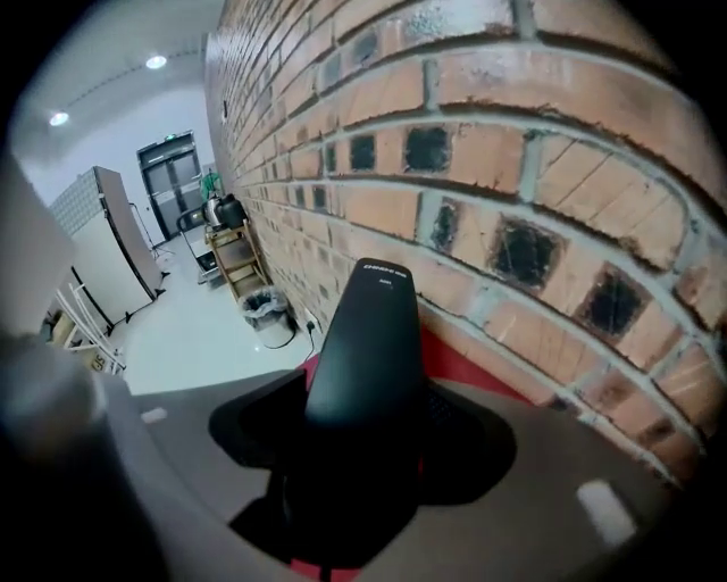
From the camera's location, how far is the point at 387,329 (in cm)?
10.9

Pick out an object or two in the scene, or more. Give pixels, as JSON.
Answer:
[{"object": "black telephone handset", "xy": [369, 352]}, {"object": "red table", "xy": [450, 363]}]
